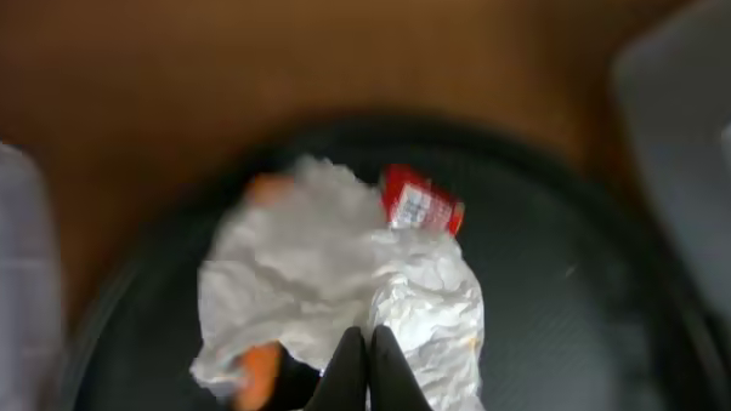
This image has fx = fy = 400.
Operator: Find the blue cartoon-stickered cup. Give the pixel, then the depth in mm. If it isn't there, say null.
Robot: null
Operator: What's the distance from my viewpoint to the red packet? I need it in mm. No need to be exact. If it isn't there, say null.
Robot: 217
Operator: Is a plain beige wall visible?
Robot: no
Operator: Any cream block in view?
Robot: no
Operator: At which pixel can you see an orange-brown food stick, and how far away, in mm? If it isn't there, say null.
Robot: (261, 371), 189 millimeters
Operator: Point to the round black tray, then give the depth in mm. If it isn't there, say null.
Robot: (566, 306), 224 millimeters
